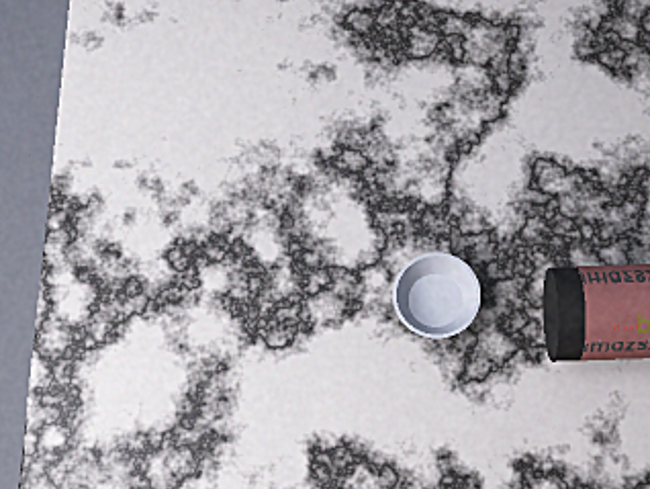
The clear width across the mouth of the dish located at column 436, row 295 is 47 millimetres.
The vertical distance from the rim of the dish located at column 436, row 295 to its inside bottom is 14 millimetres.
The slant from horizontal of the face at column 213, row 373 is 0 degrees.
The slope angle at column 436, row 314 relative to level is 1 degree.
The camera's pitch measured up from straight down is 17 degrees.
